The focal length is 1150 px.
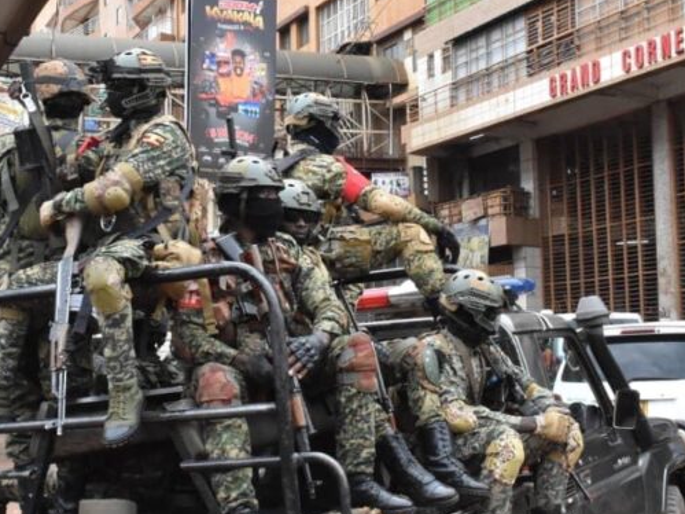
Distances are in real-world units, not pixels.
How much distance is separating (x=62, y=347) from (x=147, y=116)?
45.2 inches

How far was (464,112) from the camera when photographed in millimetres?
28959

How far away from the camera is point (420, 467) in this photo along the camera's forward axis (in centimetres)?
427

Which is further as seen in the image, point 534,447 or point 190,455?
point 534,447

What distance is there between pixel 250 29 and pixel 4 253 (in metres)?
12.0

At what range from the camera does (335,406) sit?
426 centimetres

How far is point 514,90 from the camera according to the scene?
26.9 meters

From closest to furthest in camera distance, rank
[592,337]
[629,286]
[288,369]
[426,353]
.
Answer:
[288,369] < [426,353] < [592,337] < [629,286]

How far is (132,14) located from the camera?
6305 cm

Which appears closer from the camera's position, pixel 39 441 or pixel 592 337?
pixel 39 441

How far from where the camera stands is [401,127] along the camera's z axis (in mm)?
34529

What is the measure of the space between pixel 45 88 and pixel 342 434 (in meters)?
1.87

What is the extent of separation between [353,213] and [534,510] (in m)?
1.75

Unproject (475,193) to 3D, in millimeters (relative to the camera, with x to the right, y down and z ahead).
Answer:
(3690, -1768, 31861)

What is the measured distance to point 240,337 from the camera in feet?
14.2

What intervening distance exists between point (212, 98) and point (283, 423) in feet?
40.4

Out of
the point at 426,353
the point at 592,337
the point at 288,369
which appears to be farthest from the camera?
the point at 592,337

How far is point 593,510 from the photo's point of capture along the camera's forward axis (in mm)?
5294

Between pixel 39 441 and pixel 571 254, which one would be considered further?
pixel 571 254

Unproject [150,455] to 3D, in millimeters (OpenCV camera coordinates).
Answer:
(-694, 716, 4149)

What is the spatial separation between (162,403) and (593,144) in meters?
24.2

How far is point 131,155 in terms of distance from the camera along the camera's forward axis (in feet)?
14.0

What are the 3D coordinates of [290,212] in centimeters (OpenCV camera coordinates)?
(-21, -18, 466)
